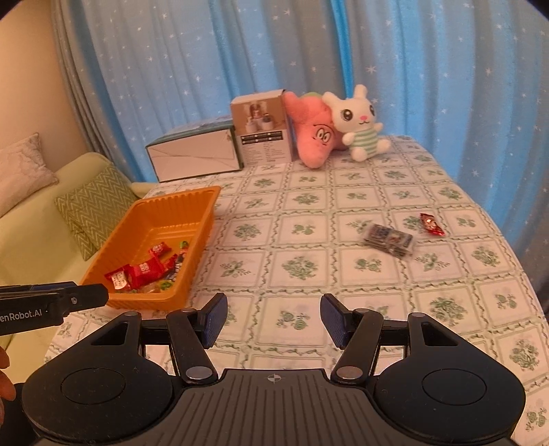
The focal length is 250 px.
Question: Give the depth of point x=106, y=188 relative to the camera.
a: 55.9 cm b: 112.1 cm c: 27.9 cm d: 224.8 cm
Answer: b

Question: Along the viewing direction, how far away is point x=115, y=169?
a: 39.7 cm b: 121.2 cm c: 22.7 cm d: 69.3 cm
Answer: b

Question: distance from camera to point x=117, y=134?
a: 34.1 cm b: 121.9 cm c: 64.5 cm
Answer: b

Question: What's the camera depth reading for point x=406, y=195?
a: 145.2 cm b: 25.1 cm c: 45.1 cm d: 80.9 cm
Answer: c

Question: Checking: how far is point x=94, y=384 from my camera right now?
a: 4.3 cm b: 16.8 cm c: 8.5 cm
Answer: a

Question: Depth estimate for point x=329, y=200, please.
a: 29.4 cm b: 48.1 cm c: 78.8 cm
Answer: b

